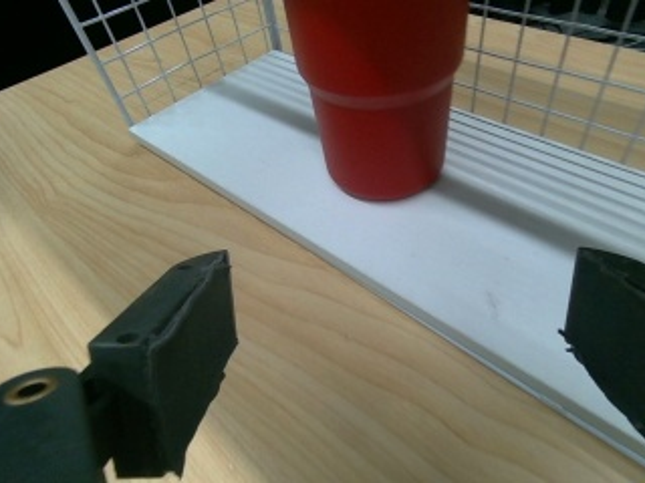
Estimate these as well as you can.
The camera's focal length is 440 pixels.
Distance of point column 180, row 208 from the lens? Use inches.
11.6 in.
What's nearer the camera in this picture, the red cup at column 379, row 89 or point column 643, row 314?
Point column 643, row 314.
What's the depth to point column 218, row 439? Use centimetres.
19.1 cm.
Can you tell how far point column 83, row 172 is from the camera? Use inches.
13.3 in.
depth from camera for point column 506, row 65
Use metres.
0.363 m.
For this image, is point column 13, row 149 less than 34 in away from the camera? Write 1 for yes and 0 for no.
1
